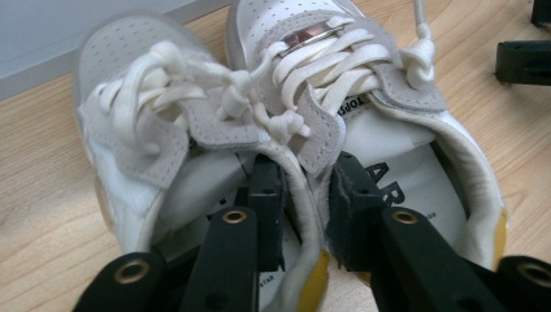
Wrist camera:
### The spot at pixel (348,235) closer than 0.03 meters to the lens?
no

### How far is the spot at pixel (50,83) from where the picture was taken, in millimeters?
Around 157 millimeters.

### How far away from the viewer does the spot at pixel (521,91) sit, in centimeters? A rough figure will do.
About 18 centimeters from the camera.

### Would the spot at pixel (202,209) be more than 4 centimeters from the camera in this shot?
yes

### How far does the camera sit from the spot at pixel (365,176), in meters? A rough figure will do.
The camera is 0.08 meters from the spot at pixel (365,176).

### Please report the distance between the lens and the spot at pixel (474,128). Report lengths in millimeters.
I'd estimate 169 millimeters.

